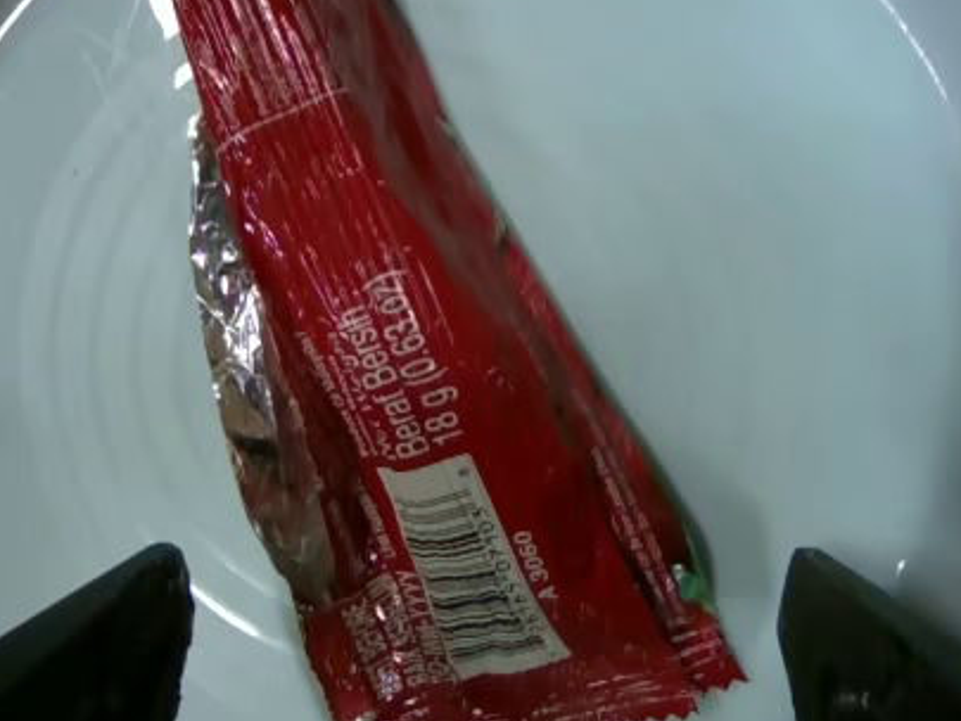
In camera coordinates, the red wrapper has a depth of 0.10 m.
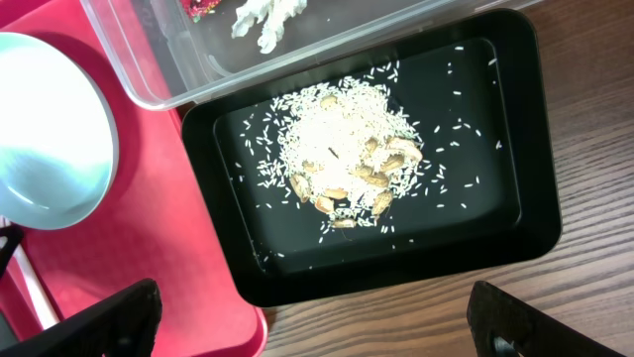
In camera coordinates, the black tray located at (x=452, y=239) has a depth of 0.29 m.
